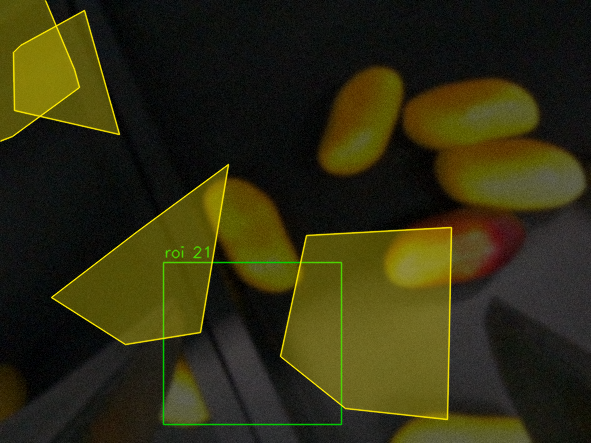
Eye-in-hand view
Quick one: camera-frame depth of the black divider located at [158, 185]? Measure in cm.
Roughly 34.3 cm.
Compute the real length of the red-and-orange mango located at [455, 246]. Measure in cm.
Roughly 11.8 cm.
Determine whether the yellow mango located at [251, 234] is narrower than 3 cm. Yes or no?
No.
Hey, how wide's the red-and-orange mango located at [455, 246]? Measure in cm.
Roughly 5.9 cm.
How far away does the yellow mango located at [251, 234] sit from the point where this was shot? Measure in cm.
Roughly 32.7 cm.
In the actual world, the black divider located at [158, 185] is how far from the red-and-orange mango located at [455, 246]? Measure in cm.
Roughly 26.6 cm.
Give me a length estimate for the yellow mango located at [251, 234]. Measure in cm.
Roughly 11.7 cm.
